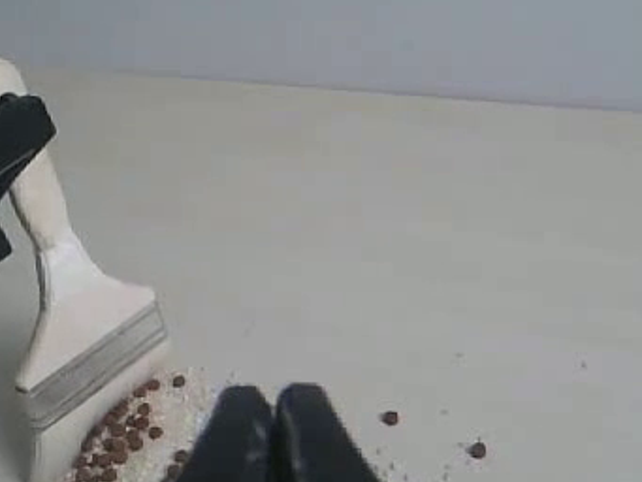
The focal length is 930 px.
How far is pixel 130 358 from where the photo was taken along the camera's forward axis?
524 millimetres

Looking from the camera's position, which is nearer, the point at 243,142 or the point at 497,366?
the point at 497,366

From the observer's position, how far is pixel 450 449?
1.592ft

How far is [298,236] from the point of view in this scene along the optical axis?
0.647m

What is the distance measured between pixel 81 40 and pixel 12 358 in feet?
1.345

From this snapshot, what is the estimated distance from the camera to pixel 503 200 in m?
0.639

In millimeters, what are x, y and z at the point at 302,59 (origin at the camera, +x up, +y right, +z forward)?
(158, -16, 799)

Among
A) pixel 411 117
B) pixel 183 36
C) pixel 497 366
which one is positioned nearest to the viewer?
pixel 497 366

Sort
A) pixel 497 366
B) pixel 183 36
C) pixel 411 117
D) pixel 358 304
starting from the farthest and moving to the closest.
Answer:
pixel 183 36, pixel 411 117, pixel 358 304, pixel 497 366

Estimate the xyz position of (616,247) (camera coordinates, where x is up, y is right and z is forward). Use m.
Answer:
(-0.004, 0.180, 0.583)

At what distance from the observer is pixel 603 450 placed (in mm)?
470

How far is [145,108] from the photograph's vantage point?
0.837m

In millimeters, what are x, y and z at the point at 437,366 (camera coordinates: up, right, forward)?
(-70, 65, 530)

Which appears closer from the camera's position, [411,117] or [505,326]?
[505,326]

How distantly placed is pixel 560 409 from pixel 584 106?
299 mm

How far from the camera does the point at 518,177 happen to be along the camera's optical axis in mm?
655

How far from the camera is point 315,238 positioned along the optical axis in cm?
64.2

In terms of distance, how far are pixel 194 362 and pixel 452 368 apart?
155mm

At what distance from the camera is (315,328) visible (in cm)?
57.2

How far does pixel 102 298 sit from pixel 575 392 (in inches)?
9.97

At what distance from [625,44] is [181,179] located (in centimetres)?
34.5

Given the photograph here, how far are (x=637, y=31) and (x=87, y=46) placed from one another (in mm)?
515

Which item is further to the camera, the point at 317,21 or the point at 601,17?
the point at 317,21
